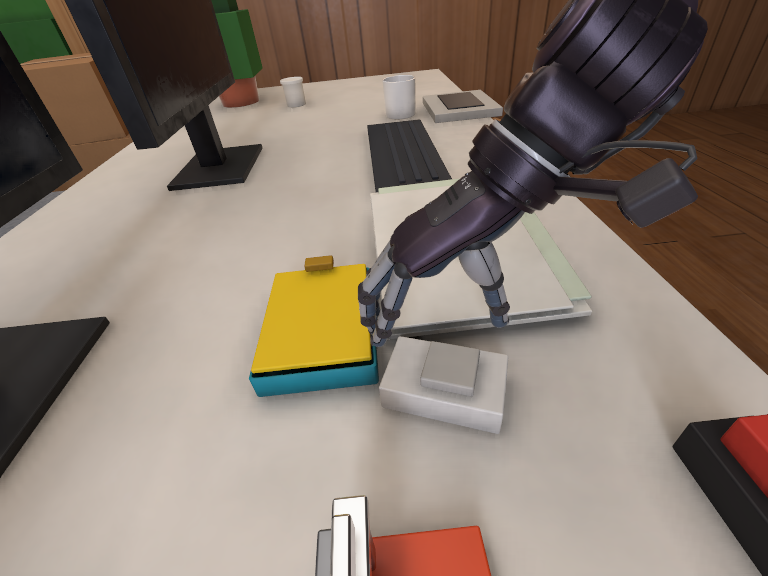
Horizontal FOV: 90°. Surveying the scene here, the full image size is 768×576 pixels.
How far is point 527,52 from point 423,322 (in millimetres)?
3125

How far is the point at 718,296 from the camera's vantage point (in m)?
1.46

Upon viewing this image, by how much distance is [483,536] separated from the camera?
0.26m

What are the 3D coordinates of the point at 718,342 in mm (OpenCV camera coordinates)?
(330, 54, 375)

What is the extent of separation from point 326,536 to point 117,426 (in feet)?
0.86

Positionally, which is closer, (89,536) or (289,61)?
(89,536)

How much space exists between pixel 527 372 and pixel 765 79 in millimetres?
4279

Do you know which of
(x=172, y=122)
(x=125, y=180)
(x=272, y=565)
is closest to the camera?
(x=272, y=565)

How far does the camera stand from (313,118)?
115.3 cm

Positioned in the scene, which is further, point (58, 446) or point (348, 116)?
point (348, 116)

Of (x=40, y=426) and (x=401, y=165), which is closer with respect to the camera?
(x=40, y=426)

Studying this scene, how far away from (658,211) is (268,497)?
31.6cm

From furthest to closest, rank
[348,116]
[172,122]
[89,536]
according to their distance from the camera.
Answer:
[348,116] > [172,122] > [89,536]

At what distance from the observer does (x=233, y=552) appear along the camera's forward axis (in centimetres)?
26.8

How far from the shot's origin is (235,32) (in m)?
1.20

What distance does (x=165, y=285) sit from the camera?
53.1 cm

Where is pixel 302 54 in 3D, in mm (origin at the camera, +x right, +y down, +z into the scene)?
(-575, -1647, 2686)

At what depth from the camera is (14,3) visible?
6.568 feet

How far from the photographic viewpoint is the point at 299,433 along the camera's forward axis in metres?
0.34

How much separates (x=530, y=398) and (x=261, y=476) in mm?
240

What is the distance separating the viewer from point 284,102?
1354 mm

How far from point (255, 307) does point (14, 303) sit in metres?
0.35

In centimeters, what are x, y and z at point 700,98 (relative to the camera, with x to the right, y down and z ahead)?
(255.1, -152.7, 306.9)
